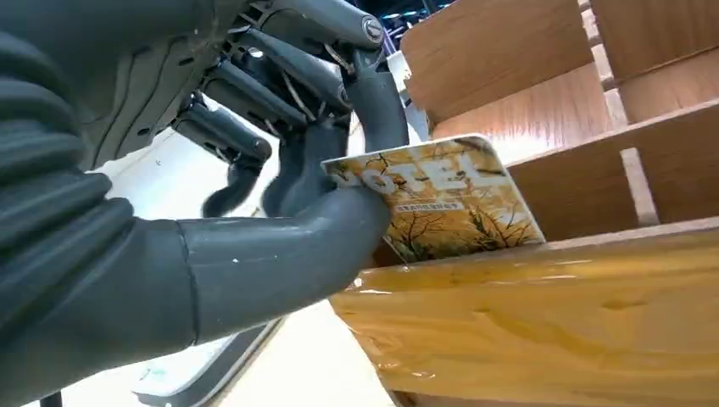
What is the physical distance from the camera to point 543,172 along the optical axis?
0.362 feet

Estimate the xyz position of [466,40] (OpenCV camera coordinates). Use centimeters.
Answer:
(5.8, -10.1, 21.5)

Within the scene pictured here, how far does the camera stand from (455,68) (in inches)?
8.89

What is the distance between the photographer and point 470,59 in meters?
0.220

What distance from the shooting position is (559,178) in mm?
110

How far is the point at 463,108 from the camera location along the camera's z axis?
23.8cm

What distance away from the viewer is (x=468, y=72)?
225 mm

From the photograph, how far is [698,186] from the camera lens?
0.099m

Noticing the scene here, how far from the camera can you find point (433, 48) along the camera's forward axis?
0.224 m

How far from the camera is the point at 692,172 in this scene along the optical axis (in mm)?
98
